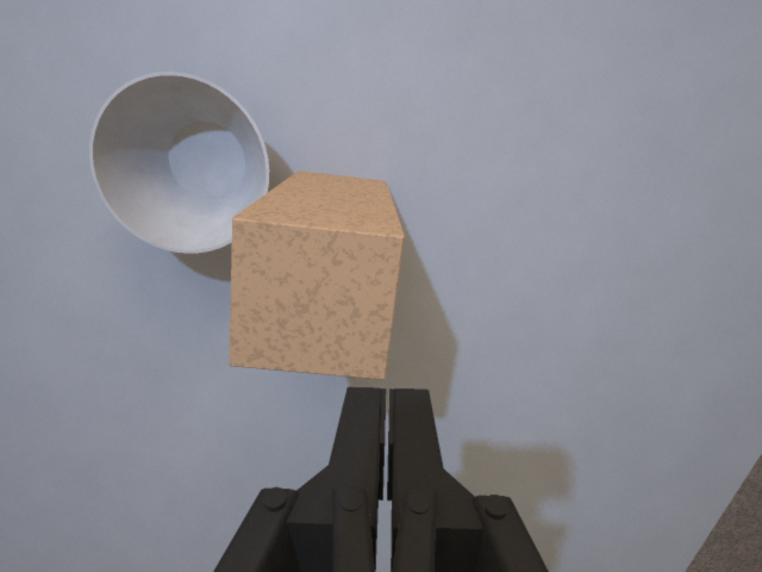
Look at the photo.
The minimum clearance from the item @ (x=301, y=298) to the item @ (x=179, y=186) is 1.2 centimeters.
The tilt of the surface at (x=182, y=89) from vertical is 24 deg.
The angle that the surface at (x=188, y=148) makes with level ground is 0 deg.
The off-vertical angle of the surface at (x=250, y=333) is 90 deg.
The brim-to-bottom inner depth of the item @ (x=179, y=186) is 6.0 centimeters.
